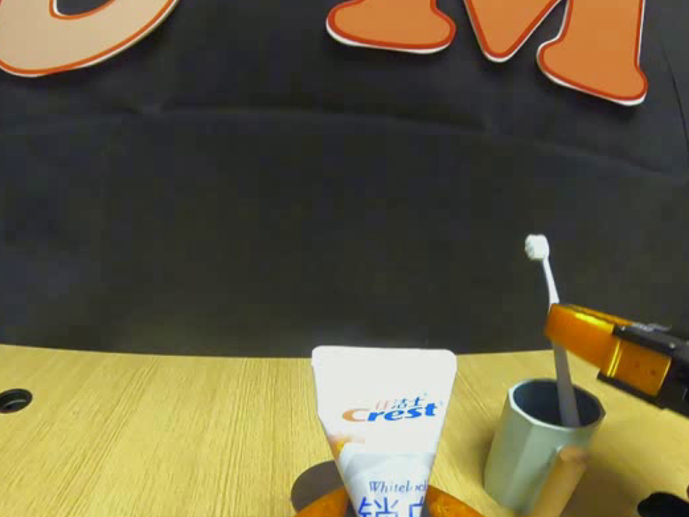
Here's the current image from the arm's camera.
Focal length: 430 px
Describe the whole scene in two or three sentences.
A white Crest toothpaste tube is at the front of a light wood-look table, with orange gripper fingers around its lower end. To its right, a white toothbrush stands in a grey-green cup with a tan handle, and another orange and black gripper reaches in beside it. Behind the table is a black backdrop with large orange letters along the top.

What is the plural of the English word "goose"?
Geese

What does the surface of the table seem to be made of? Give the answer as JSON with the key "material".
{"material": "wood"}

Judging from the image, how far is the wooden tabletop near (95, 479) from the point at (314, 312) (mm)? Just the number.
317

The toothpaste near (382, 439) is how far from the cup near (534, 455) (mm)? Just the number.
223

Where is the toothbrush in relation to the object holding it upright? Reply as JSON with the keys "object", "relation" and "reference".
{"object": "toothbrush", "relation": "in", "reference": "cup"}

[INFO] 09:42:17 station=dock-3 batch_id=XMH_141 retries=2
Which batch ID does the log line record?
XMH_141

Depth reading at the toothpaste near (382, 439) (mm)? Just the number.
102

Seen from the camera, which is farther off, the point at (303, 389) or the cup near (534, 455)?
point at (303, 389)

